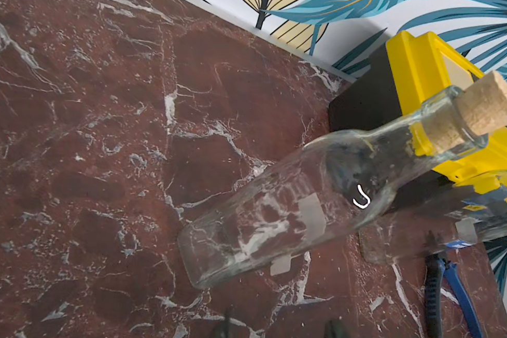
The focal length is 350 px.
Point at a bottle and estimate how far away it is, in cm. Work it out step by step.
Location: (328, 187)
Edges: (322, 136), (372, 220)
Size in the image = sqrt((372 - 322)**2 + (220 - 136)**2) = 98 px
True size ~ 5.1 cm
Depth = focal length * true size / size in the image = 350 * 5.1 / 98 = 18.2 cm
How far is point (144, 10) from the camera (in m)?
0.409
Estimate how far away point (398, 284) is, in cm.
48.3
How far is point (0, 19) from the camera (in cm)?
30.6
